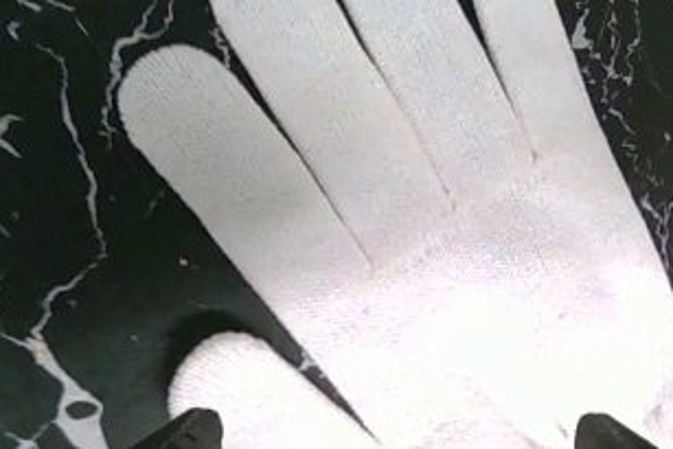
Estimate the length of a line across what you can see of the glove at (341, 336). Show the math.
Physical size: about 14.1 cm
Opposite edges: (170, 404), (641, 218)
Apparent size = sqrt((641 - 170)^2 + (404 - 218)^2) = 506 px
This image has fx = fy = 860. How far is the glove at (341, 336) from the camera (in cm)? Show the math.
Distance = focal length * physical size / apparent size = 860 * 14.1 / 506 = 24.0 cm
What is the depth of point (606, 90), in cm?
24.7
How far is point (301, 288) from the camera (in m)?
0.221
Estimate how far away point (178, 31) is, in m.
0.208
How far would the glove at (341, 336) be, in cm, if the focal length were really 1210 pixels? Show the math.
Distance = focal length * physical size / apparent size = 1210 * 14.1 / 506 = 33.7 cm
